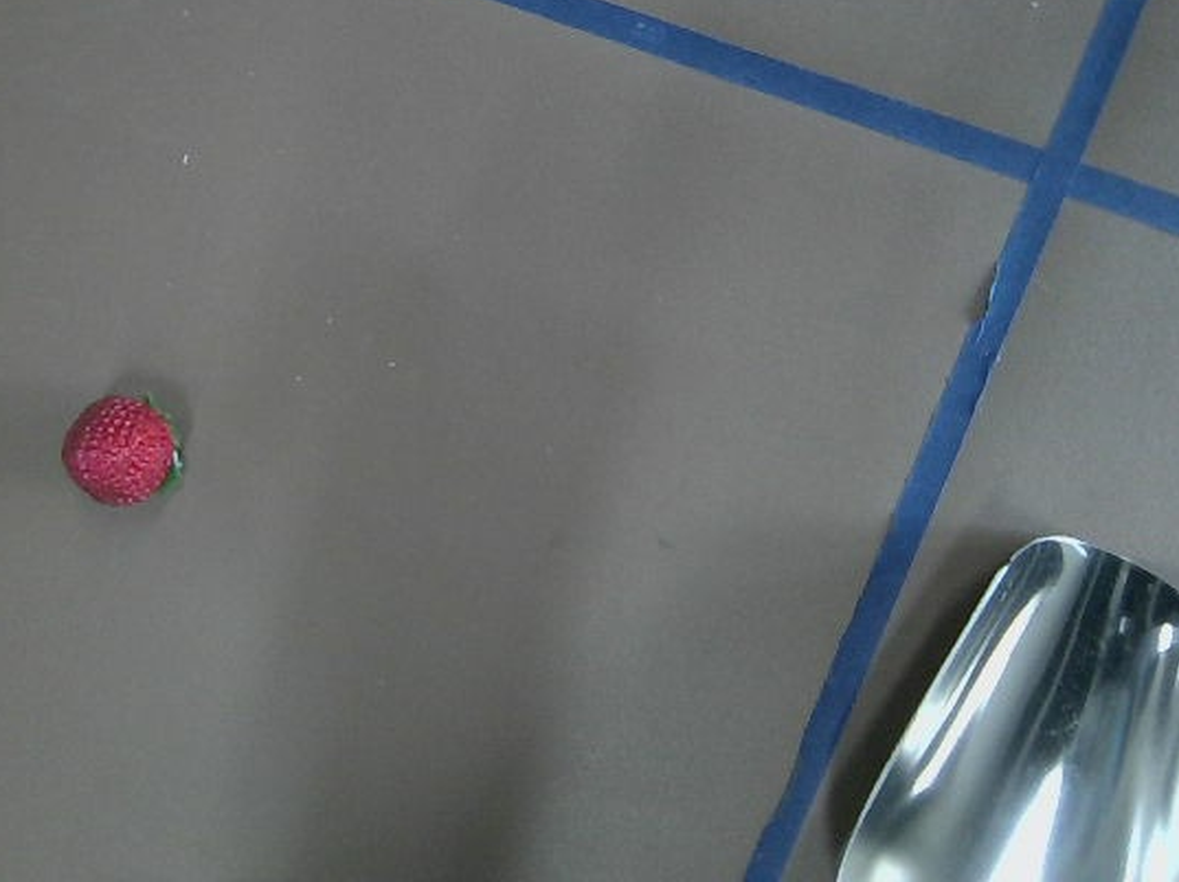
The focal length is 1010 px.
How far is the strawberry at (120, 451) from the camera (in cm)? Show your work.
Physical size: about 3.2 cm
Endpoints: (96, 401), (145, 500)
Size in the image = sqrt((145 - 96)^2 + (500 - 401)^2) = 110 px
Distance = focal length * physical size / size in the image = 1010 * 3.2 / 110 = 29.4 cm
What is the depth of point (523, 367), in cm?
30.1
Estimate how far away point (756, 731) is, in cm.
29.7
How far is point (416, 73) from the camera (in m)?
0.30
